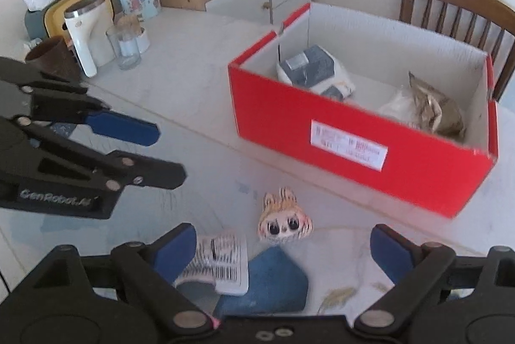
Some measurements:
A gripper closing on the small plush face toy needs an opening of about 4.2 centimeters.
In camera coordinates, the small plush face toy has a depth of 29.0 centimeters.
